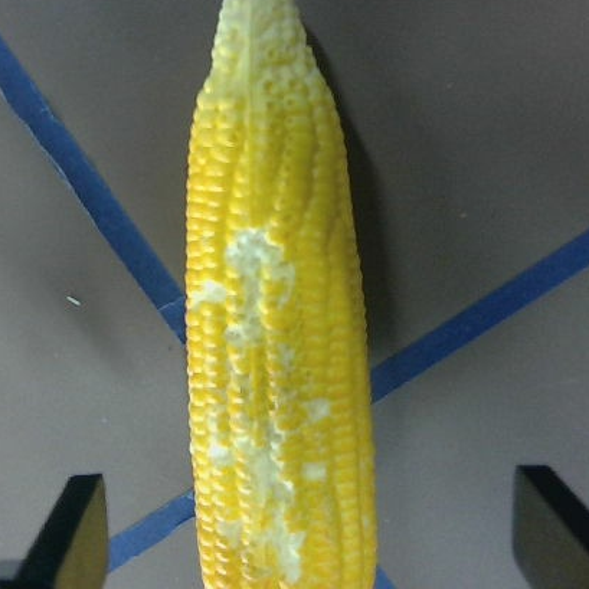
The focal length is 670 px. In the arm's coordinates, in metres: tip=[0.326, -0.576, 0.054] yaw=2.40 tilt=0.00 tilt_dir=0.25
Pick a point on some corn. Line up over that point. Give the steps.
Corn: at (280, 393)
Where the gripper would land: (303, 472)
Gap right in the image ≈ -0.005 m
Gap up in the image ≈ 0.020 m
Image right, in the arm's axes = (cos(yaw), sin(yaw)) = (cos(2.40), sin(2.40)) = (-0.737, 0.675)
Image up, in the arm's axes = (-sin(yaw), cos(yaw)) = (-0.675, -0.737)
Move = gap right × image right + gap up × image up = -0.005 × (-0.737, 0.675) + 0.020 × (-0.675, -0.737) = (-0.010, -0.018) m
Goal = tip + move = (0.326, -0.576) + (-0.010, -0.018) = (0.316, -0.594) m
Length of the move = √((-0.010)² + (-0.018)²) = 0.021 m
Lined up before the move (within 0.02 m)? 0.021 ≥ 0.02, so no
